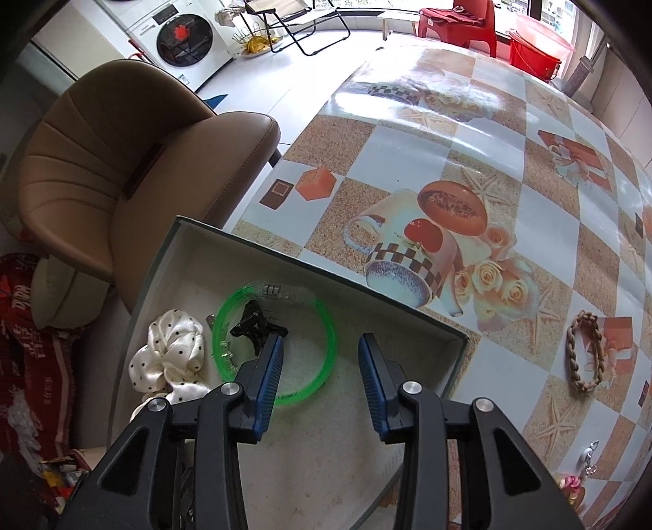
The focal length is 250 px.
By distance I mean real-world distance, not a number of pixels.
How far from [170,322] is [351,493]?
0.598 ft

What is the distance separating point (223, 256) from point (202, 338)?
6.4 centimetres

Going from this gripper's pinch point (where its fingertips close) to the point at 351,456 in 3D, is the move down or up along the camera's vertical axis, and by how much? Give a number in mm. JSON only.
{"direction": "down", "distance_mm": 74}

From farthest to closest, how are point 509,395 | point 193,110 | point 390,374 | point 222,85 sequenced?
point 222,85 → point 193,110 → point 509,395 → point 390,374

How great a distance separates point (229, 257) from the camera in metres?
0.178

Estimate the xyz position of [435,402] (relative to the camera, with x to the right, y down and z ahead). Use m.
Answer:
(0.038, 0.040, 0.069)

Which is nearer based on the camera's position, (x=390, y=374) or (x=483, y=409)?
(x=483, y=409)

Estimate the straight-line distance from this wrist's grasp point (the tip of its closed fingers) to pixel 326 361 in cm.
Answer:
1.1

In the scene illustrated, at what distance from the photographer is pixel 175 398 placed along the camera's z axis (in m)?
0.132

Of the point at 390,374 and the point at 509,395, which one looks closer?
the point at 390,374

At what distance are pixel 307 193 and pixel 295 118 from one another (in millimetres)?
1085

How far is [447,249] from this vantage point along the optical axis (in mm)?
148

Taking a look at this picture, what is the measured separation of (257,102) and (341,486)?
1.566 metres

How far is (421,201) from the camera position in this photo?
0.160 metres

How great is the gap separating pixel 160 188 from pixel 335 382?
1.728 ft

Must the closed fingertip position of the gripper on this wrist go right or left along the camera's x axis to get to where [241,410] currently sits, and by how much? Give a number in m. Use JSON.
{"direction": "left", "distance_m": 0.027}

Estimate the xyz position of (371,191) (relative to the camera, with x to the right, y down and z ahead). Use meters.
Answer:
(0.038, -0.063, 0.172)

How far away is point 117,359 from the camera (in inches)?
37.14

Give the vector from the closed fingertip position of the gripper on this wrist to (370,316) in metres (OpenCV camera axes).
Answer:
(0.029, -0.014, 0.015)

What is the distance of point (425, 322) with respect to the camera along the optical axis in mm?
114

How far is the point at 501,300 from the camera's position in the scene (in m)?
0.130

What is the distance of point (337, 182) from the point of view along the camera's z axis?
0.181m

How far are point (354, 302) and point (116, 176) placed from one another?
2.517 feet

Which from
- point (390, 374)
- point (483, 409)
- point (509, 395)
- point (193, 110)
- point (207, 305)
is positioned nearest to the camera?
point (483, 409)

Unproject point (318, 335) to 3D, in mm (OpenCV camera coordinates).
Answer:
(-1, 35, 151)

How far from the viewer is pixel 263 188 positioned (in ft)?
0.648

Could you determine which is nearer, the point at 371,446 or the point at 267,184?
the point at 371,446
